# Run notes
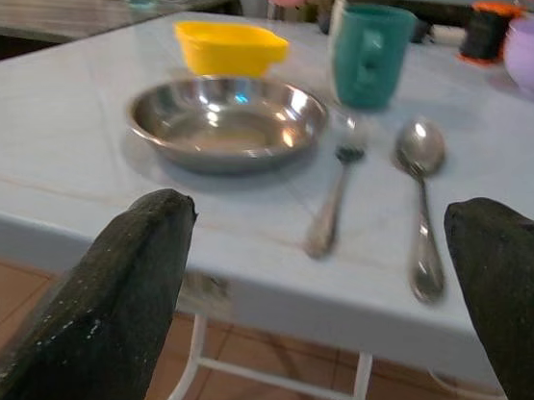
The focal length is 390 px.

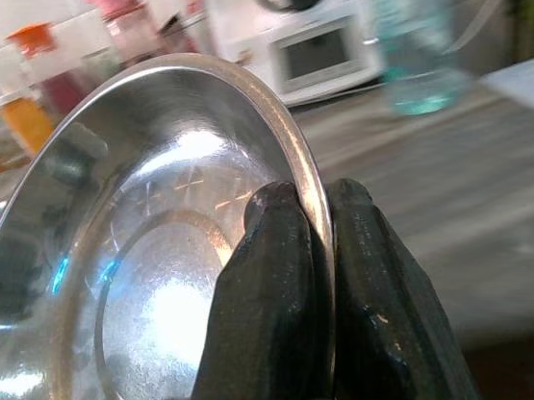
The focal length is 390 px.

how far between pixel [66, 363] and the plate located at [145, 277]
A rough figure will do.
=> I'd say 0.05 meters.
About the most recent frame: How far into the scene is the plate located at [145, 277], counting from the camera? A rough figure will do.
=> Around 0.16 meters.
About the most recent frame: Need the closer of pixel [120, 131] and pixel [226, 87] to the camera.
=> Pixel [226, 87] is nearer.
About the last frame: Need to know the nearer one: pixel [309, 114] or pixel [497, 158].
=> I'd say pixel [497, 158].
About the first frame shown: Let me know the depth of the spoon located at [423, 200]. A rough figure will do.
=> That's 0.27 meters.
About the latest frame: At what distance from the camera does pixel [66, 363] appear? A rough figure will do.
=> I'd estimate 0.17 meters.
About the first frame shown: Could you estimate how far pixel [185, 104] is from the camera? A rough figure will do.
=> Somewhere near 0.36 meters.
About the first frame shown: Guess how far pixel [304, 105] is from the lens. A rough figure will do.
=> The camera is 0.34 meters from pixel [304, 105].
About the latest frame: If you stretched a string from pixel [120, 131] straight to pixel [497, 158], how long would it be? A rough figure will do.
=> Around 0.24 meters, point to point.
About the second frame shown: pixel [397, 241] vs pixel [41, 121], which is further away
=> Pixel [41, 121] is further away.
